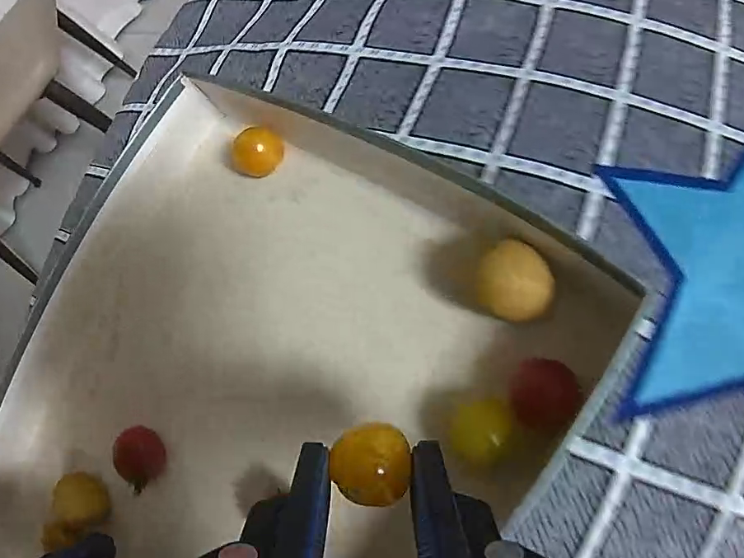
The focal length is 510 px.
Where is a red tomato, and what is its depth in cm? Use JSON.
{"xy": [546, 394], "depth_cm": 13.6}
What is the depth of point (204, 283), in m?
0.205
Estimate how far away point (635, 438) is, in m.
0.140
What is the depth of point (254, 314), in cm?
19.3
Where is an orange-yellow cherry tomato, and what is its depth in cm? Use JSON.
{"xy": [369, 464], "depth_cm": 11.5}
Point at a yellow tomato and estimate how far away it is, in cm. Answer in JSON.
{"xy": [483, 431], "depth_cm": 14.0}
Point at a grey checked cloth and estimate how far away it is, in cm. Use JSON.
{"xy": [627, 17], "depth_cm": 16.5}
